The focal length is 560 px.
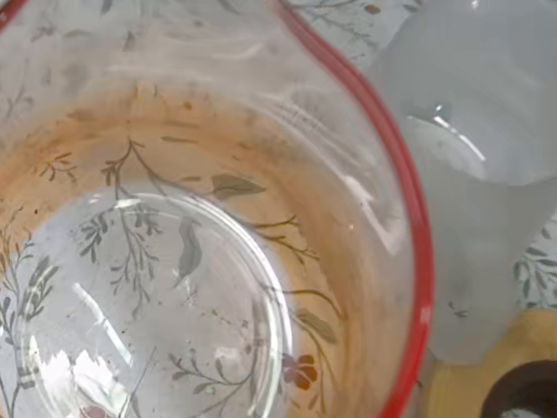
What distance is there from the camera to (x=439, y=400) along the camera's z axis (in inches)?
9.66

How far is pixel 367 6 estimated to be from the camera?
1.147 feet

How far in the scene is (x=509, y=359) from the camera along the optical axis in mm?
257

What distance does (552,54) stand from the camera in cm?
25.7

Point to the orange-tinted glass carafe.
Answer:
(137, 259)

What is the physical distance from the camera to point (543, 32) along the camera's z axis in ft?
0.837
